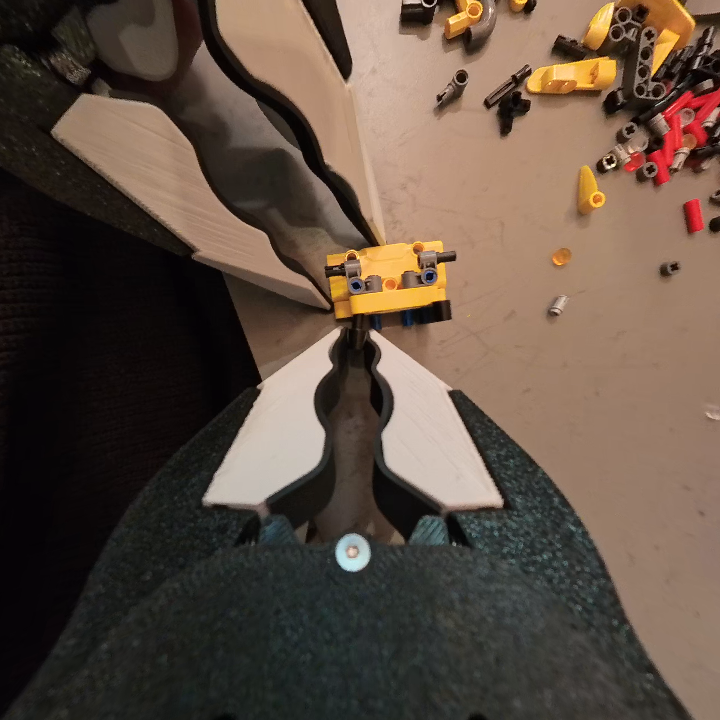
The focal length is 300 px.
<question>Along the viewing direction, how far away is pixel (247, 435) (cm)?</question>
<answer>7.9</answer>
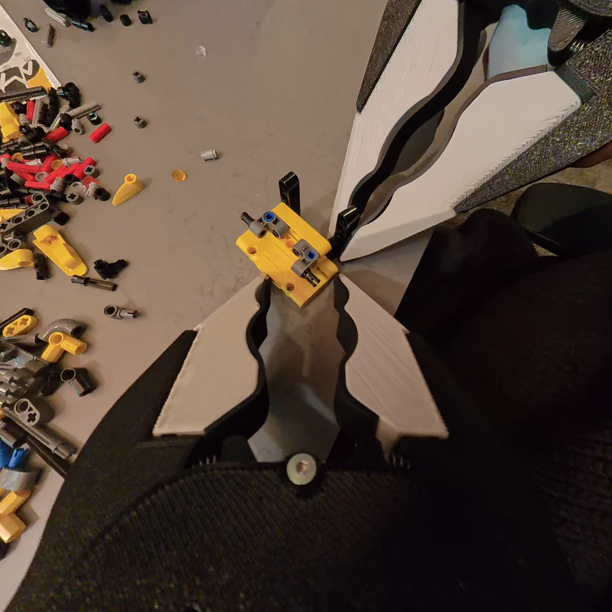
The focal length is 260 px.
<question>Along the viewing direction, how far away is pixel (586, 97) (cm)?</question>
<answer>7.4</answer>
